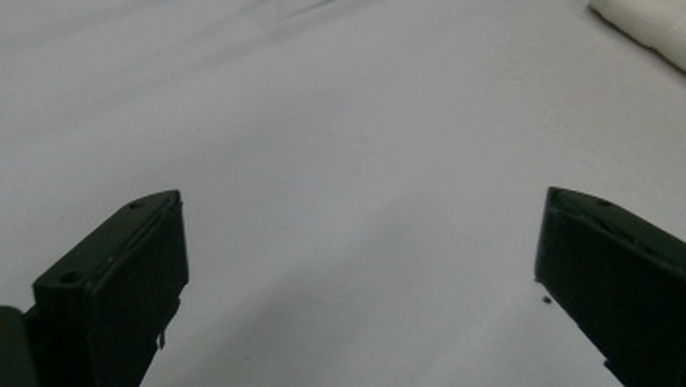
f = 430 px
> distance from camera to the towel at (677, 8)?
24 centimetres
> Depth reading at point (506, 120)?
20 centimetres
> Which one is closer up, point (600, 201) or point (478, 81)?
Point (600, 201)
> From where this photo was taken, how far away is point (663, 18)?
24 centimetres
